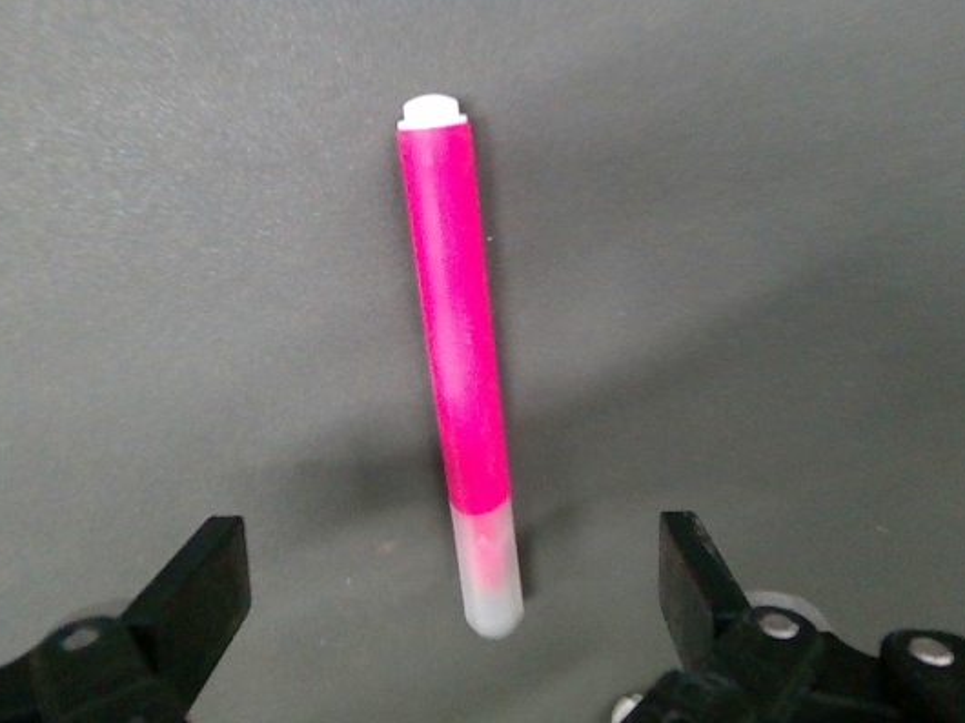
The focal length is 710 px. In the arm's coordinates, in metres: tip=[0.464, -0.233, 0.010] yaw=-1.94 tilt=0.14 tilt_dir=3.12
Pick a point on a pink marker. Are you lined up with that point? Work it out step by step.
Pink marker: pixel (436, 150)
Going straight down, the gripper lands at: (457, 533)
Error right in the picture ≈ -0.001 m
Error up in the picture ≈ 0.094 m
Picture right, in the arm's axes = (cos(yaw), sin(yaw)) = (cos(-1.94), sin(-1.94)) = (-0.361, -0.933)
Picture up, in the arm's axes = (-sin(yaw), cos(yaw)) = (0.933, -0.361)
Move = error right · picture right + error up · picture up = -0.001 · (-0.361, -0.933) + 0.094 · (0.933, -0.361) = (0.088, -0.033) m
New position = tip + move = (0.464, -0.233) + (0.088, -0.033) = (0.552, -0.266) m
Distance to move = √(0.088² + (-0.033)²) = 0.094 m
Lined up (within 0.02 m)? 0.094 ≥ 0.02, so no
